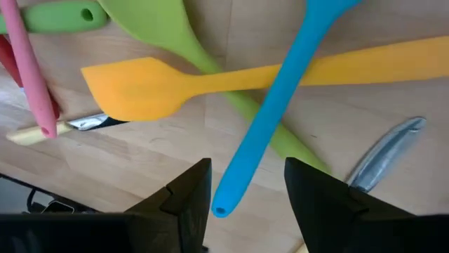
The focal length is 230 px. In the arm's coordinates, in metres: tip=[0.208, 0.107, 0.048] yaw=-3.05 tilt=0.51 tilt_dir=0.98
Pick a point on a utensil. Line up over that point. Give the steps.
Utensil: pixel (323, 10)
Going straight down, the gripper lands at: (259, 132)
Error right in the image ≈ 0.017 m
Error up in the image ≈ 0.061 m
Image right, in the arm's axes = (cos(yaw), sin(yaw)) = (cos(-3.05), sin(-3.05)) = (-0.996, -0.091)
Image up, in the arm's axes = (-sin(yaw), cos(yaw)) = (0.091, -0.996)
Move = error right × image right + error up × image up = 0.017 × (-0.996, -0.091) + 0.061 × (0.091, -0.996) = (-0.011, -0.062) m
Goal = tip + move = (0.208, 0.107) + (-0.011, -0.062) = (0.197, 0.045) m
Distance to move = √((-0.011)² + (-0.062)²) = 0.063 m
Lined up before the move (within 0.02 m)? 0.063 ≥ 0.02, so no
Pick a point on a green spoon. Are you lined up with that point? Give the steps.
Green spoon: pixel (153, 20)
Going straight down, the gripper lands at: (259, 132)
Error right in the image ≈ -0.067 m
Error up in the image ≈ 0.048 m
Image right, in the arm's axes = (cos(yaw), sin(yaw)) = (cos(-3.05), sin(-3.05)) = (-0.996, -0.091)
Image up, in the arm's axes = (-sin(yaw), cos(yaw)) = (0.091, -0.996)
Move = error right × image right + error up × image up = -0.067 × (-0.996, -0.091) + 0.048 × (0.091, -0.996) = (0.071, -0.042) m
Goal = tip + move = (0.208, 0.107) + (0.071, -0.042) = (0.279, 0.065) m
Distance to move = √(0.071² + (-0.042)²) = 0.082 m
Lined up (within 0.02 m)? 0.082 ≥ 0.02, so no
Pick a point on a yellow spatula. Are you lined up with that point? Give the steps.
Yellow spatula: pixel (141, 90)
Going straight down, the gripper lands at: (259, 132)
Error right in the image ≈ -0.074 m
Error up in the image ≈ 0.012 m
Image right, in the arm's axes = (cos(yaw), sin(yaw)) = (cos(-3.05), sin(-3.05)) = (-0.996, -0.091)
Image up, in the arm's axes = (-sin(yaw), cos(yaw)) = (0.091, -0.996)
Move = error right × image right + error up × image up = -0.074 × (-0.996, -0.091) + 0.012 × (0.091, -0.996) = (0.075, -0.005) m
Goal = tip + move = (0.208, 0.107) + (0.075, -0.005) = (0.283, 0.102) m
Distance to move = √(0.075² + (-0.005)²) = 0.075 m
Lined up (within 0.02 m)? 0.075 ≥ 0.02, so no
